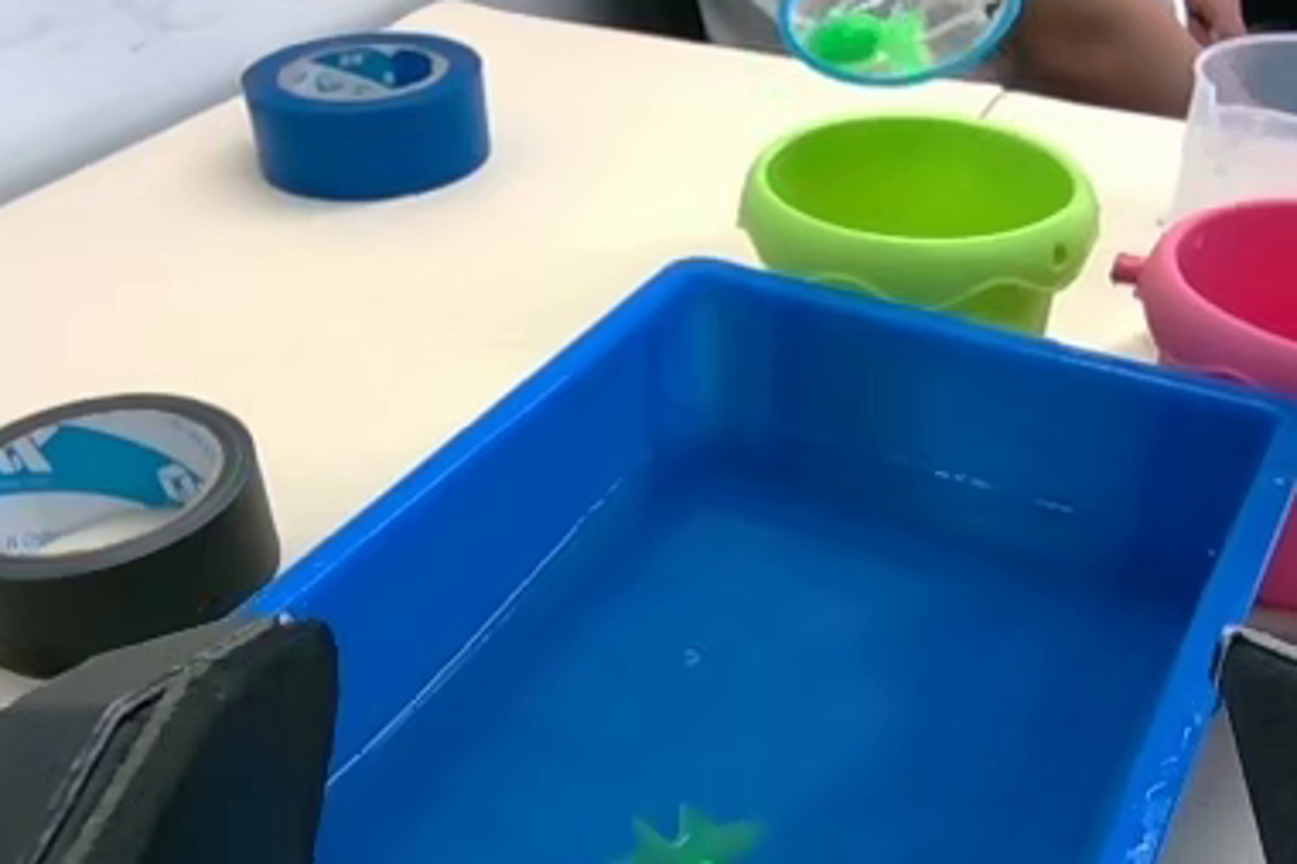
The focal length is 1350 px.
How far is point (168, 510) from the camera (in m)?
0.413
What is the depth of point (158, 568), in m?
0.357
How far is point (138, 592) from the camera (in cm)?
35.8
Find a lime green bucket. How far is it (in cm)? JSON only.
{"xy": [875, 182], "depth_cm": 48.6}
